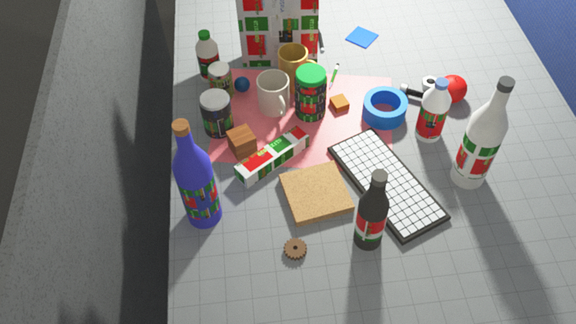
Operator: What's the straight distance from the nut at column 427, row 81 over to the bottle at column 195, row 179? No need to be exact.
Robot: 0.7 metres
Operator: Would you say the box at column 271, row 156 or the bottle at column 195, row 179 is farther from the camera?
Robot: I'd go with the box.
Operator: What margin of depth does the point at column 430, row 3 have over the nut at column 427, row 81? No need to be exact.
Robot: I'd say 0.2 metres.
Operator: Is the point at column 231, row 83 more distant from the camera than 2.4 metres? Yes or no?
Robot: no
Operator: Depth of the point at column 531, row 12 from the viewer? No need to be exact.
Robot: 1.5 metres or so.
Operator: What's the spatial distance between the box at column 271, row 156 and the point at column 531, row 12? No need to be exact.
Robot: Estimated: 0.9 metres.
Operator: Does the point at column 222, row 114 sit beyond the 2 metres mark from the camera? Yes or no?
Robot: no
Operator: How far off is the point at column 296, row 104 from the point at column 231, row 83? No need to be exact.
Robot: ~0.2 metres
